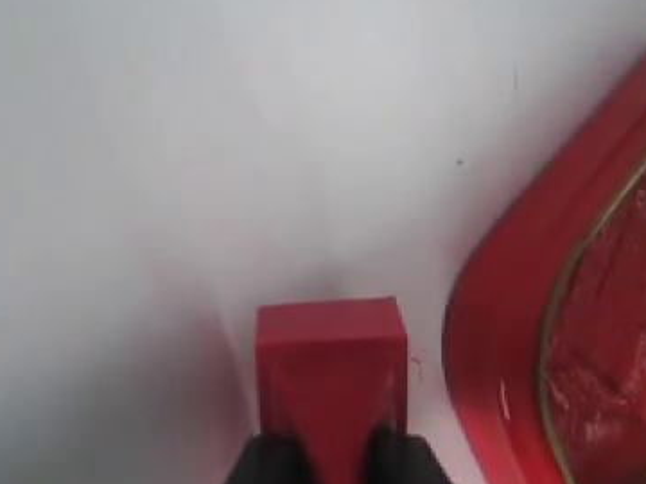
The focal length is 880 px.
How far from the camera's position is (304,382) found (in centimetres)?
11.5

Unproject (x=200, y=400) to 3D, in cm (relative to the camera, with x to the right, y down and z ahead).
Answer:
(-2.0, 2.5, 14.1)

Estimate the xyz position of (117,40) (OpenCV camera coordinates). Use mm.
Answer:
(-30, -29, 130)

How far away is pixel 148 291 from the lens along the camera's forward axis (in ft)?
0.440

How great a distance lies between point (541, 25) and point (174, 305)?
11.1 centimetres

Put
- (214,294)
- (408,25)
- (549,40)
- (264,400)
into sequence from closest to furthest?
(264,400), (214,294), (408,25), (549,40)

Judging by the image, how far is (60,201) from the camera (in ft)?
0.409

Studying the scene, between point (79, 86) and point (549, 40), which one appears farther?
point (549, 40)

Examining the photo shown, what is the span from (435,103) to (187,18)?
0.059 m

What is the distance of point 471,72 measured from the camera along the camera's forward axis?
0.184 meters

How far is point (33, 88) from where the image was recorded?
0.122 m

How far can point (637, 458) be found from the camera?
219mm

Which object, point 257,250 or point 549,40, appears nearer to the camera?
point 257,250

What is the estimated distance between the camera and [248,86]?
5.74 inches

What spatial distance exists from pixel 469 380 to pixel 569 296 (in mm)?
35

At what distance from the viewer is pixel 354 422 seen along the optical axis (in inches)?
4.40

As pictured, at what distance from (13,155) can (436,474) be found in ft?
0.228

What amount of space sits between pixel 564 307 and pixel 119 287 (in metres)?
0.104

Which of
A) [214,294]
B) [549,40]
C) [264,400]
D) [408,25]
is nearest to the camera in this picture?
[264,400]

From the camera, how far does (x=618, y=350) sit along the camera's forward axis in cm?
21.3

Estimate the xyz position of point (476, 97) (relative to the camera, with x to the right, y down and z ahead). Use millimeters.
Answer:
(32, -30, 185)

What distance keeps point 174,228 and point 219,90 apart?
2.4 cm

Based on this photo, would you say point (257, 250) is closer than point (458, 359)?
Yes
